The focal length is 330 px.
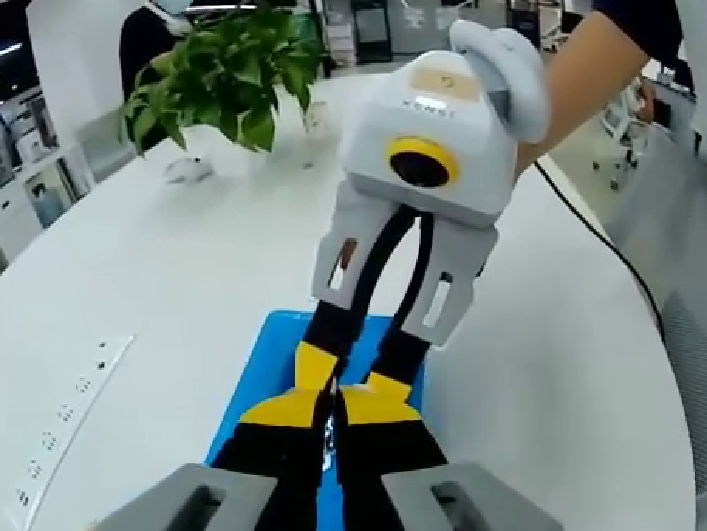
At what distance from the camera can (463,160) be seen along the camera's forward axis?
0.106 m

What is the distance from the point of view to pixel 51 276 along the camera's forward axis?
1.354ft

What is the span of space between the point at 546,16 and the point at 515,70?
6504mm

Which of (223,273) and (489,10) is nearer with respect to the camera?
(223,273)

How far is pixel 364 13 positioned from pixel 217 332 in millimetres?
6729

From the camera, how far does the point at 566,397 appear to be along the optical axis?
0.211 metres

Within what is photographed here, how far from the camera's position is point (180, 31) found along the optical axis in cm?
92.0

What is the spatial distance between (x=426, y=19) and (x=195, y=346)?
6.623 m

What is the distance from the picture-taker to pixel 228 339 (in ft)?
0.980

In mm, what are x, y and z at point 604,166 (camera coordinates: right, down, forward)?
(2155, -777, 2082)

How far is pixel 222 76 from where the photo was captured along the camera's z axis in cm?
40.5

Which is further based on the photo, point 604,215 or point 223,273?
point 604,215

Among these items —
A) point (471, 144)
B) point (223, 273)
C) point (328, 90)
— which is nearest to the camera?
point (471, 144)

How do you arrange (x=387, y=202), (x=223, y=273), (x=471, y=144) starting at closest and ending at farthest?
(x=471, y=144)
(x=387, y=202)
(x=223, y=273)

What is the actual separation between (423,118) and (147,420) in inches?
12.09

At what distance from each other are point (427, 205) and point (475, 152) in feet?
0.153

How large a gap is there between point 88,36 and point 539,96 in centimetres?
351.8

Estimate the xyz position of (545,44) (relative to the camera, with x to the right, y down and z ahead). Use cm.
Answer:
(342.1, -366.6, 393.9)

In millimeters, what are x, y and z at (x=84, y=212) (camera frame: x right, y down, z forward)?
(-677, -121, 613)

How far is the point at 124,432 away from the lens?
214 millimetres

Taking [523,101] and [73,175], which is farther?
[73,175]

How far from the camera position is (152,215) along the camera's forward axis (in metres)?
0.529

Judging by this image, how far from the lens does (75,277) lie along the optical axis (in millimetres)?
401
